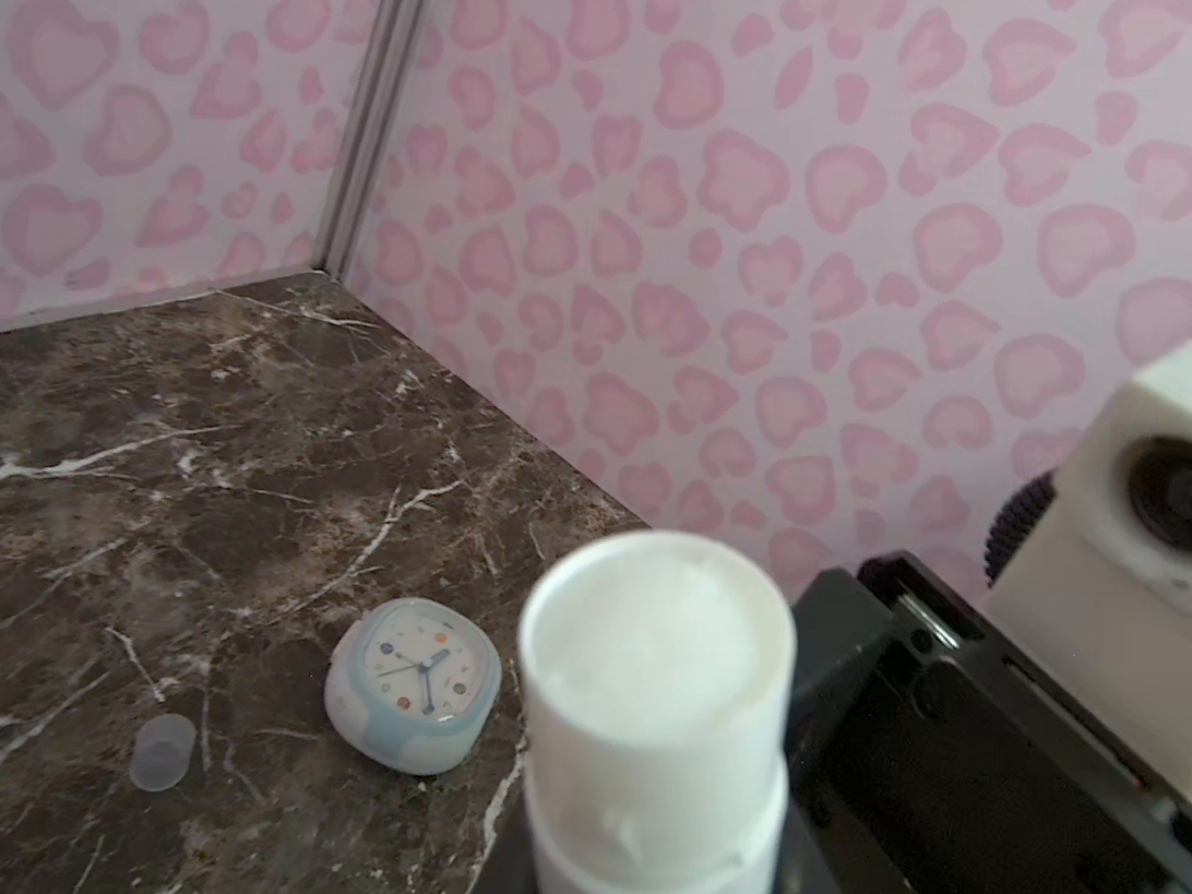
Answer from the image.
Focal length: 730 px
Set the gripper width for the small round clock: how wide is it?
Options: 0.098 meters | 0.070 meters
0.098 meters
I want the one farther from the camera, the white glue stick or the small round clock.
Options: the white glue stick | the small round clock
the small round clock
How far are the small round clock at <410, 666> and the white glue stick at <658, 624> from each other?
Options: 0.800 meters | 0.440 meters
0.440 meters
